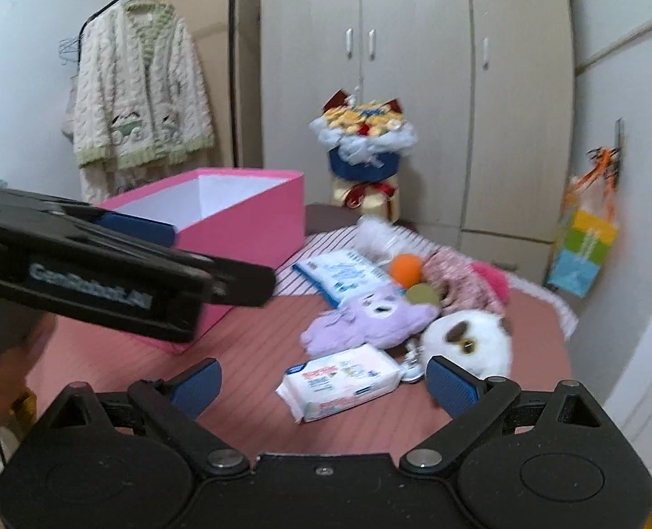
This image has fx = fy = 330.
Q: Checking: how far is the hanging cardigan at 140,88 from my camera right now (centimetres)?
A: roughly 91.3cm
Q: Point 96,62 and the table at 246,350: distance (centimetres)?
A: roughly 109.7cm
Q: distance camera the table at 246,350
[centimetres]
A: roughly 29.0cm
